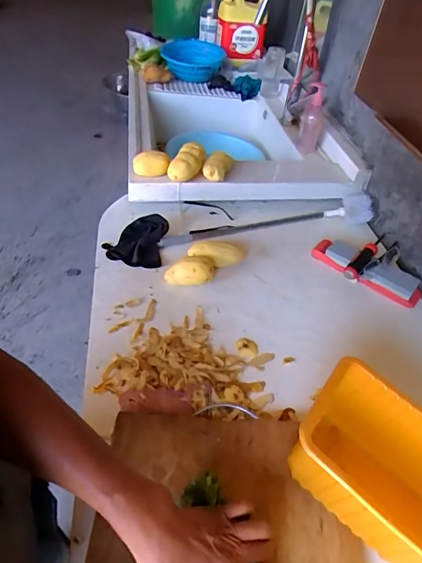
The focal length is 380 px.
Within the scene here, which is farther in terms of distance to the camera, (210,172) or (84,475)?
(210,172)

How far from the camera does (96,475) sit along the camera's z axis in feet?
1.216

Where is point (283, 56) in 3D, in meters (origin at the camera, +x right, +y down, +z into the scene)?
(0.248, -0.771, 1.315)

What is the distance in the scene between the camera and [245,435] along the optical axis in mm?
563

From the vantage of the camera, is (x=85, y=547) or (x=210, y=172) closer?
(x=85, y=547)

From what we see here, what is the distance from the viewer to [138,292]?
2.558 feet

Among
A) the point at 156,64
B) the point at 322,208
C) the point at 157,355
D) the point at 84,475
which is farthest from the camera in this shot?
the point at 156,64

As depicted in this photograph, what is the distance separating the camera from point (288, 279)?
2.783ft

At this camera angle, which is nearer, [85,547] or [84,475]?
[84,475]

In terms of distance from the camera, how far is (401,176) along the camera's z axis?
87.7cm

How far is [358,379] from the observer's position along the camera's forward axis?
534 mm

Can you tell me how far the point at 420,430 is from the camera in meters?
0.510

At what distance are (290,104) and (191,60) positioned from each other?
1.677 feet

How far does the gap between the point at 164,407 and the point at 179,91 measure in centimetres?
129.6

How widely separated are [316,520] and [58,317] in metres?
1.541

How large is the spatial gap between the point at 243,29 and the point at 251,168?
827mm

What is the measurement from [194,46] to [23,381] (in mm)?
1647

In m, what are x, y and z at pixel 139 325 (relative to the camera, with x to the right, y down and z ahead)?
(-0.135, 0.083, 0.726)

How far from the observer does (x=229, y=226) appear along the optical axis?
37.73 inches

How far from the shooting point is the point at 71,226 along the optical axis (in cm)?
221.5

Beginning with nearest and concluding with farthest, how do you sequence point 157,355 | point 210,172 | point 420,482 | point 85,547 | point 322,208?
1. point 85,547
2. point 420,482
3. point 157,355
4. point 210,172
5. point 322,208

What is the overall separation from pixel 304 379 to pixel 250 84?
1210 millimetres

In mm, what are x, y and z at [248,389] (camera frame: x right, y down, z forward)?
(62, 179, 637)
